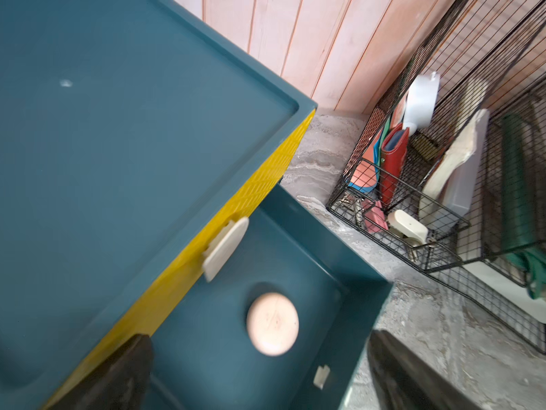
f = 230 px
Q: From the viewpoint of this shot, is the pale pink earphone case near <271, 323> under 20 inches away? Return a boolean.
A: true
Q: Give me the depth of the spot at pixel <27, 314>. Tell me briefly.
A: About 2.7 inches from the camera.
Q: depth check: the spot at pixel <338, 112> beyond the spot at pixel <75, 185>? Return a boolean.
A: true
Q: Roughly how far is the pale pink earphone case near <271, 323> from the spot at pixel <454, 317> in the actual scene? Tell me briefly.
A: roughly 12.6 inches
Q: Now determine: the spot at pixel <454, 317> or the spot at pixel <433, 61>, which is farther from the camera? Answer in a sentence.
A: The spot at pixel <433, 61> is more distant.
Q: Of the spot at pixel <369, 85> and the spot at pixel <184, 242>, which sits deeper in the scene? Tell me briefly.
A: Looks like the spot at pixel <369, 85>.
